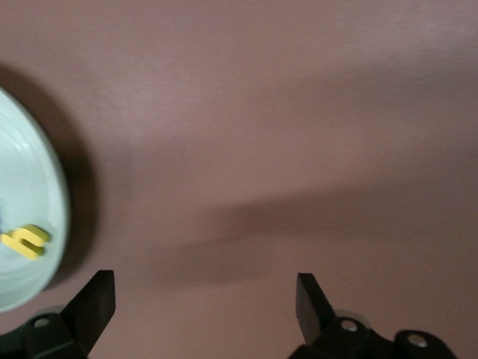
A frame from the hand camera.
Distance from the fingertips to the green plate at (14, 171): 17.8 centimetres.
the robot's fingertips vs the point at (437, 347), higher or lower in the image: Higher.
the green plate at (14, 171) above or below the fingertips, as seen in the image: Above.
